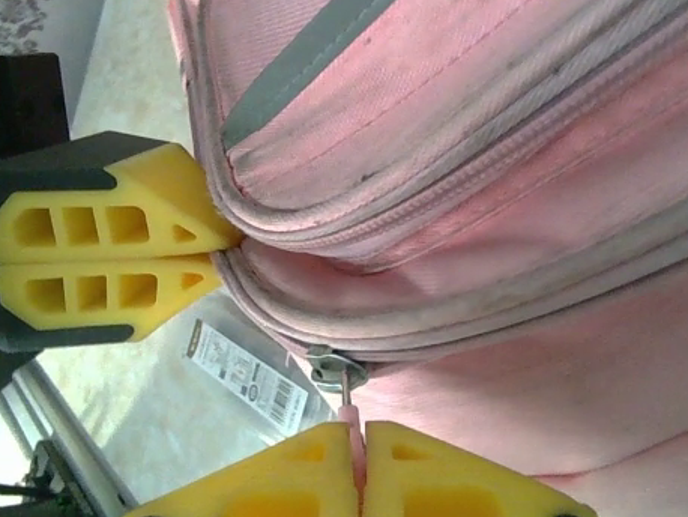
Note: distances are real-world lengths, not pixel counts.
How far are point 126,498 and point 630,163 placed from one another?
1.425 ft

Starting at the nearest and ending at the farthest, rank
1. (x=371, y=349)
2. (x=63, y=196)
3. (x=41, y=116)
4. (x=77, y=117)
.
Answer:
1. (x=371, y=349)
2. (x=63, y=196)
3. (x=41, y=116)
4. (x=77, y=117)

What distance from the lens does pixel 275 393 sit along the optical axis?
0.299m

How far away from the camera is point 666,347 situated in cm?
9.8

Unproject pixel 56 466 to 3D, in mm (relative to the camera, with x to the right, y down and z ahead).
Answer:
(-238, 172, 495)

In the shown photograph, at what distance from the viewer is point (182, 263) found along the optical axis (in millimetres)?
159

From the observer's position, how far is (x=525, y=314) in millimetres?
97

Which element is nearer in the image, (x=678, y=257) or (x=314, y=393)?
(x=678, y=257)

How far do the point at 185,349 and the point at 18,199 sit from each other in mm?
265

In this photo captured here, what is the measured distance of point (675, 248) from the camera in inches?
3.38

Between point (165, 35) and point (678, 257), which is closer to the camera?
point (678, 257)

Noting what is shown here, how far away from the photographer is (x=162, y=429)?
16.02 inches

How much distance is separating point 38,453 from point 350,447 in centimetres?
54.8

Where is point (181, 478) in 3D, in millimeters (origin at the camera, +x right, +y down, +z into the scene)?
(-104, 140, 384)

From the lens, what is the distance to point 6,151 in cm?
18.3

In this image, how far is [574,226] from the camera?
93 millimetres

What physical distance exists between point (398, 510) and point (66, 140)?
18.2 centimetres

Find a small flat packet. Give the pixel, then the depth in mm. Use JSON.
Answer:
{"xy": [247, 376], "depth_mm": 317}
